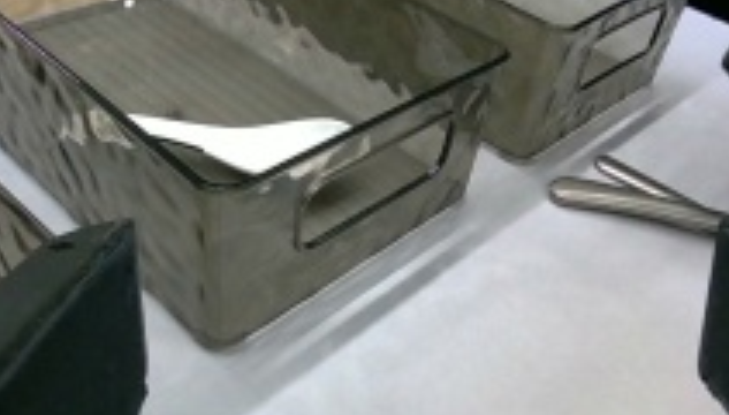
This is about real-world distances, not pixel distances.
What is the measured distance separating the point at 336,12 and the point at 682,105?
0.728 ft

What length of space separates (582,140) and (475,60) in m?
0.115

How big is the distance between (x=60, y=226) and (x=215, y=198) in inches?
4.73

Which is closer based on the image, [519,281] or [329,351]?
[329,351]

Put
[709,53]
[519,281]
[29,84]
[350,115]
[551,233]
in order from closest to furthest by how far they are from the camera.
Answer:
[29,84], [519,281], [551,233], [350,115], [709,53]

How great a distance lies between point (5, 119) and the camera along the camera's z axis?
1.036 feet

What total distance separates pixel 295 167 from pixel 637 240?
188 millimetres

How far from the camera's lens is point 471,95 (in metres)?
0.297

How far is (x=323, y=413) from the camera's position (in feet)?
0.838

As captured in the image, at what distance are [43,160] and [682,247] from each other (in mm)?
284

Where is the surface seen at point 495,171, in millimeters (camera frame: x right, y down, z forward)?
(66, -18, 376)

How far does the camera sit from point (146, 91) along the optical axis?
0.385m

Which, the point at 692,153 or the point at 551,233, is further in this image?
the point at 692,153

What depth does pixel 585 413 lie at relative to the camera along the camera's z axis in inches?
10.58

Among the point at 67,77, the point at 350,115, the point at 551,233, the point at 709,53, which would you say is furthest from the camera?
the point at 709,53

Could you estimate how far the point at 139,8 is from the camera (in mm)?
451

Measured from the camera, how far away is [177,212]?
9.28 inches

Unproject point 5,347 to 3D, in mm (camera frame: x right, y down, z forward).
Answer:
(-33, 13, 69)

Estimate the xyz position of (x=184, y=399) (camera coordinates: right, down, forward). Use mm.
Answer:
(-60, 65, 252)

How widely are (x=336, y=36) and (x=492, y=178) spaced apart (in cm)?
10.5

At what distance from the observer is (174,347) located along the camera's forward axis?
26.8 cm

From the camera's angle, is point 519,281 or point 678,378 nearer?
point 678,378

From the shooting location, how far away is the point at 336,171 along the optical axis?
253 mm
